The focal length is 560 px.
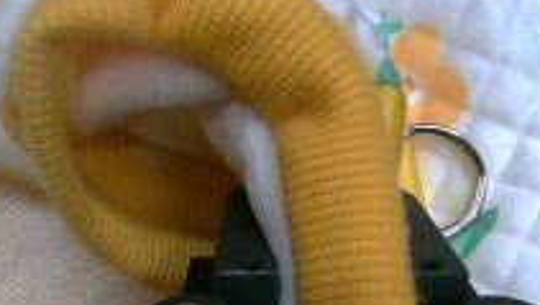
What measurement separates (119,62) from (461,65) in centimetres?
6.3

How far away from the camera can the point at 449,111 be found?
0.110 meters

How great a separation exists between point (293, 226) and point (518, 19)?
0.060 metres

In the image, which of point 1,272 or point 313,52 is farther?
point 1,272

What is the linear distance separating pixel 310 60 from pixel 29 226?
7.6 cm

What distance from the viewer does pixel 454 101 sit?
0.109m

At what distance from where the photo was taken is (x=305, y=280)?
0.072 m

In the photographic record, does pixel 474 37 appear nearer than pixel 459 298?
No

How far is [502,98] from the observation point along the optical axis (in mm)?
104

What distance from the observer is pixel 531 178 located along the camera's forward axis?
100 millimetres

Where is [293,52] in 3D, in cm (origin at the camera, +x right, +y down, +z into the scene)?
(0.3, -1.3, 7.5)

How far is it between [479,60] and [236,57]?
51mm

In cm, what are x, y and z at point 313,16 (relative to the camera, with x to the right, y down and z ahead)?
(0.6, -1.8, 7.6)

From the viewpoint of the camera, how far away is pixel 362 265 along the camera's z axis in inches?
2.75

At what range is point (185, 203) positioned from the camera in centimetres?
9.9

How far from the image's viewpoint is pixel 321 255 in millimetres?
72
